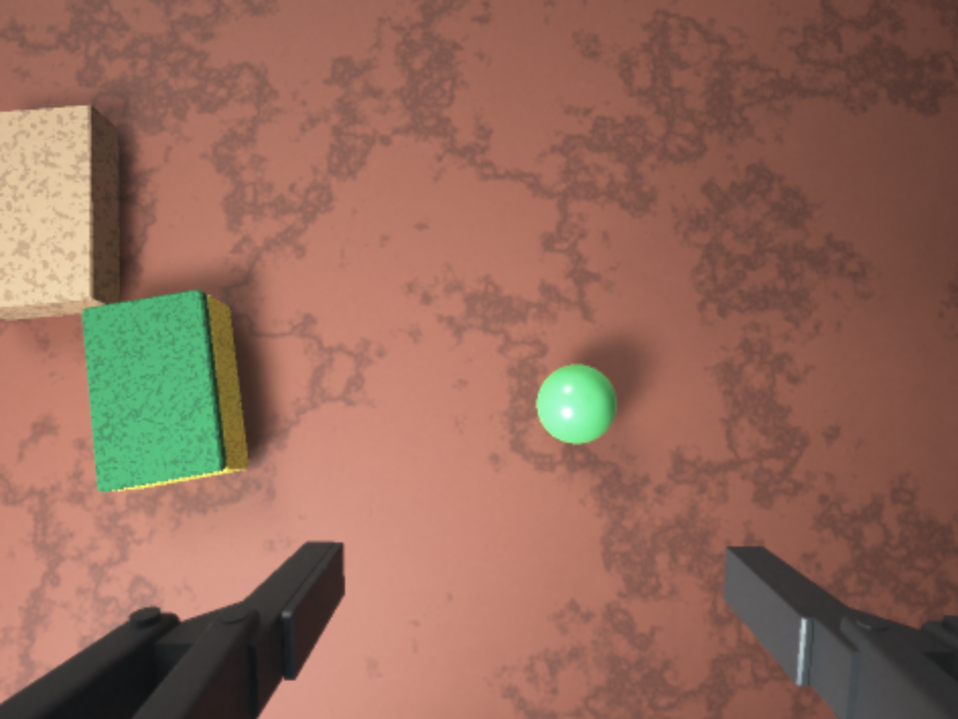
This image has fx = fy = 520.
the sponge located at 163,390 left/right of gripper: Left.
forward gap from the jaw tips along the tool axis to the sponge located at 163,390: 124 mm.
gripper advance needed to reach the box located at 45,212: 152 mm.
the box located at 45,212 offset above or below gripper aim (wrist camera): 119 mm up.
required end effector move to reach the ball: 29 mm right / 25 mm up / 118 mm forward.
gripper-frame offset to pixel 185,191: 184 mm left / 137 mm up / 180 mm forward.
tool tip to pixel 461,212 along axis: 181 mm.
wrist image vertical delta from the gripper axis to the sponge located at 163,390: 30 mm up.
